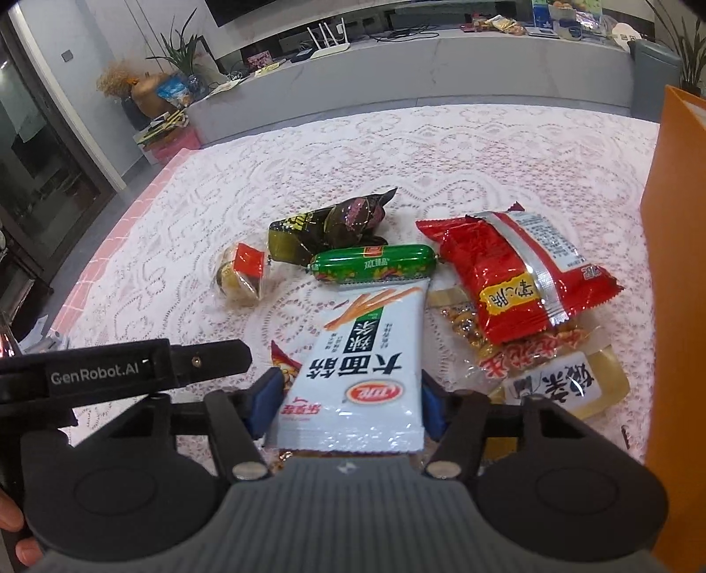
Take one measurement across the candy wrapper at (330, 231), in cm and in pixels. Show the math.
True size ≈ 9.1 cm
Edges: (268, 248), (383, 217)
Size in pixels = √((383 - 268)² + (248 - 217)²) = 119 px
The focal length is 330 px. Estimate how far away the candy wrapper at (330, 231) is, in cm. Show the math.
Depth = focal length · true size / size in pixels = 330 · 9.1 / 119 = 25.2 cm
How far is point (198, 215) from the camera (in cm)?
38.3
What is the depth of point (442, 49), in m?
1.109
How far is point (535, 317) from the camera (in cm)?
13.6
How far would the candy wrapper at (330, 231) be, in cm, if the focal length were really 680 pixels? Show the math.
Depth = focal length · true size / size in pixels = 680 · 9.1 / 119 = 52.0 cm
